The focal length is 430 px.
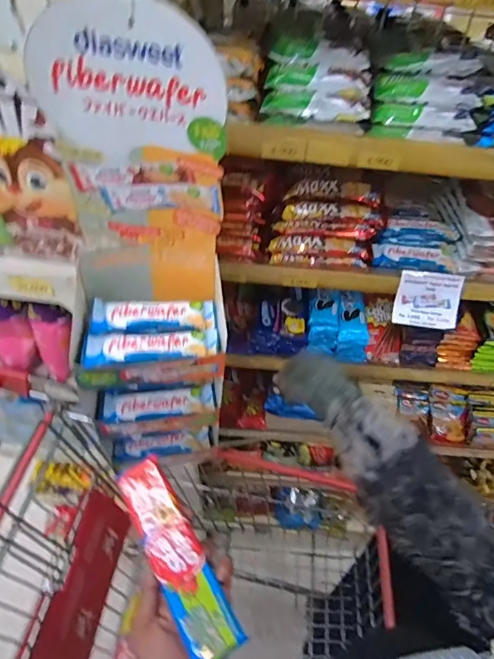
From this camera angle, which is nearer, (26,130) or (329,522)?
(26,130)

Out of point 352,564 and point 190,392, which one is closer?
point 190,392

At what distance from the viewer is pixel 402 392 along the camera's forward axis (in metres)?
0.984

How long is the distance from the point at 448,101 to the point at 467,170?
8.3 centimetres

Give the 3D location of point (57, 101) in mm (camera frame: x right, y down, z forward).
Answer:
(-162, -197, 374)

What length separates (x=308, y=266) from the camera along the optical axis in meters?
0.635

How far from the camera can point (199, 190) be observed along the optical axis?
1.386 feet

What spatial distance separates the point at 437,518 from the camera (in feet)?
1.593

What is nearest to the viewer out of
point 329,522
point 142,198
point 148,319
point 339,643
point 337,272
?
point 142,198

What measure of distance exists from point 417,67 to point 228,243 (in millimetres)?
334

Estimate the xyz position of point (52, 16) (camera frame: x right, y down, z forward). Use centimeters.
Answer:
(-14.8, -24.0, 32.9)

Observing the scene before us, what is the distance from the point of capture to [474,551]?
18.50 inches

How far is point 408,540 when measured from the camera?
1.631ft

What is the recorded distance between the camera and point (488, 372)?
76.6cm

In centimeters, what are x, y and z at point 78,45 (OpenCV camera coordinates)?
(-13.3, -22.6, 34.2)

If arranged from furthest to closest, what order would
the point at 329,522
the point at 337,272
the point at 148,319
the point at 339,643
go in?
1. the point at 329,522
2. the point at 339,643
3. the point at 337,272
4. the point at 148,319

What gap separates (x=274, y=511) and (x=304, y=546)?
1.116 feet

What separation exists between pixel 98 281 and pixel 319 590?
2.673 ft

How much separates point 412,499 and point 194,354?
30.4 centimetres

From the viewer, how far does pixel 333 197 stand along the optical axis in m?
0.641

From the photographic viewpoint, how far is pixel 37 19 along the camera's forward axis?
33.3 centimetres

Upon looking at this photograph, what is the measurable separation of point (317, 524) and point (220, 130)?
1230 millimetres
